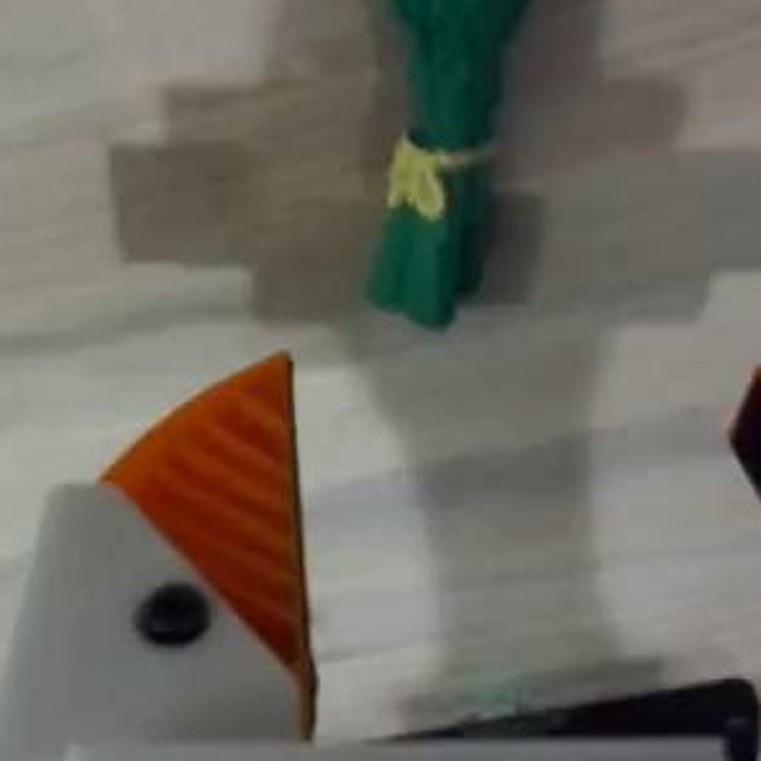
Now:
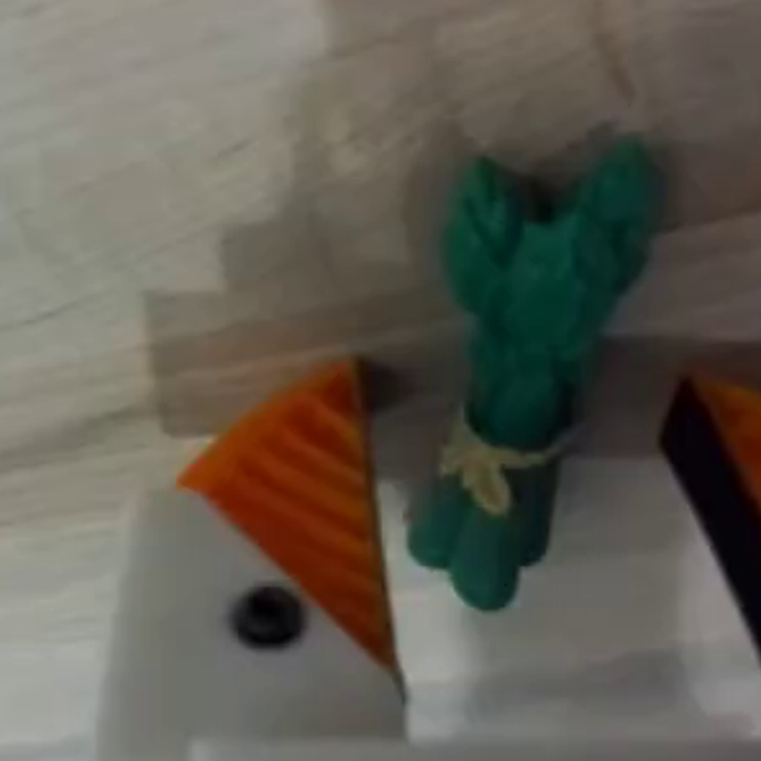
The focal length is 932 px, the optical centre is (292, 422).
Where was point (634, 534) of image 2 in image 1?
[535, 291]
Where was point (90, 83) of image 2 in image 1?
out of view
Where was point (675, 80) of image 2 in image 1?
out of view
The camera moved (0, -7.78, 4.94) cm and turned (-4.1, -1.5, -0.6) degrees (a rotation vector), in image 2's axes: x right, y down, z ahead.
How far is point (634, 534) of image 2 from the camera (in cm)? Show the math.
In image 1: (535, 291)
Lens distortion: small
With the camera's turn undone = (535, 291) rotated by (4.1, 1.5, 0.6) degrees = (566, 224)
Shift in y = 224 - 534 = -310 px
Pixels from centre = 224 - 422 = -198 px
Depth = (focal length * move down - pixels from centre * move ahead) / shift = (932 * (-7.78) - (-198) * 4.94) / (-310) = (-7250.96 - (-978.12)) / (-310) = -6272.84 / (-310) = 20.2 cm
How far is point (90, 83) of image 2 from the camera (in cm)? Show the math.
In image 1: out of view, so can't triangulate
Depth ~ 15.0 cm
